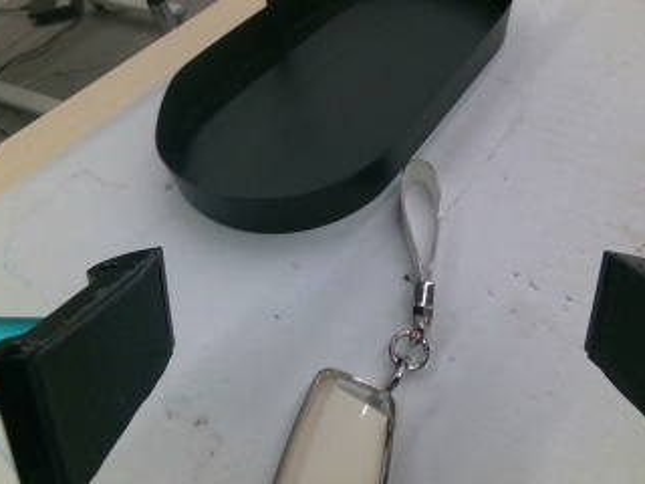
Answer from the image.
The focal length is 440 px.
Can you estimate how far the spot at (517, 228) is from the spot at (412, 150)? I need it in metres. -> 0.074 m
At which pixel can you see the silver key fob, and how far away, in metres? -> (341, 432), 0.180 m
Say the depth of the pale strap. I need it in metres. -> 0.239 m
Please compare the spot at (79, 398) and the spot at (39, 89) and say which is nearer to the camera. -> The spot at (79, 398)
